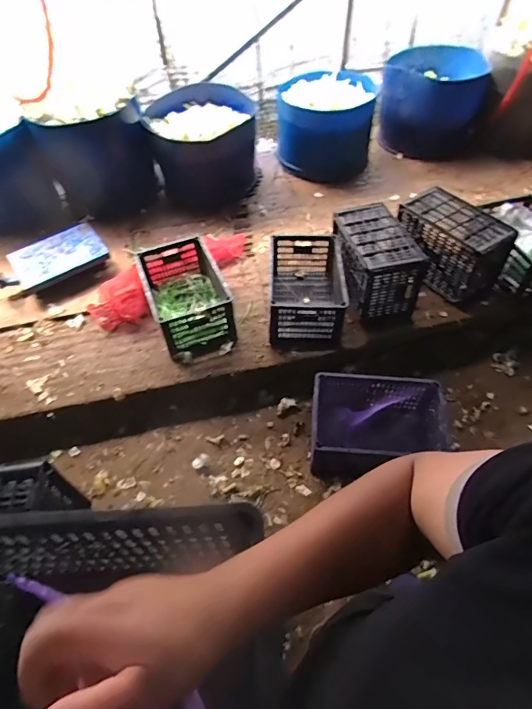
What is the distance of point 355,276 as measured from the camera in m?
1.656

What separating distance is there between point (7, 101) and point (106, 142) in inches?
21.62

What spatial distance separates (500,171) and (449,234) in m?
0.787

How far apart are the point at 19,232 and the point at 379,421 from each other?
2.059 metres

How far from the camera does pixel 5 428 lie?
5.008ft

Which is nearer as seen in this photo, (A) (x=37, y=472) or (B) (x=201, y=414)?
(A) (x=37, y=472)

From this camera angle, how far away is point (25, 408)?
154.1 centimetres

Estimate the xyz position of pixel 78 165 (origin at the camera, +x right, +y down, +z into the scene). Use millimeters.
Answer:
(-963, -974, 2158)

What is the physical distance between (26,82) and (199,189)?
1004 millimetres

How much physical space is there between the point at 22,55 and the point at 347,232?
184.9 cm

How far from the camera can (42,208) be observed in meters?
2.223

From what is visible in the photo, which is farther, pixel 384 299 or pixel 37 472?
pixel 384 299

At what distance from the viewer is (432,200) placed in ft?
5.650

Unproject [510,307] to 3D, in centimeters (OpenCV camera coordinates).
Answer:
(95.3, -18.5, 163.4)

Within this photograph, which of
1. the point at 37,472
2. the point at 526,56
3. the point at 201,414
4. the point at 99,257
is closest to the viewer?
the point at 37,472

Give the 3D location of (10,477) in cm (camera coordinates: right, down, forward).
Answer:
(-58.0, 27.9, 95.3)

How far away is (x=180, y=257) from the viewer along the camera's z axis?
1.801 meters

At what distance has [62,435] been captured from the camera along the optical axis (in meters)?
1.557

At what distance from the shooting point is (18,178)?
2.091 m

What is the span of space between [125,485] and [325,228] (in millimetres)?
1451

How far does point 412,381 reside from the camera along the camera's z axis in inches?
56.28

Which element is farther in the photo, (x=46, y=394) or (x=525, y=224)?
(x=525, y=224)

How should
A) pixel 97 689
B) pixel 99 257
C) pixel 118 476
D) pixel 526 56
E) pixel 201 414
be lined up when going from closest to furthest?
pixel 97 689
pixel 118 476
pixel 201 414
pixel 99 257
pixel 526 56
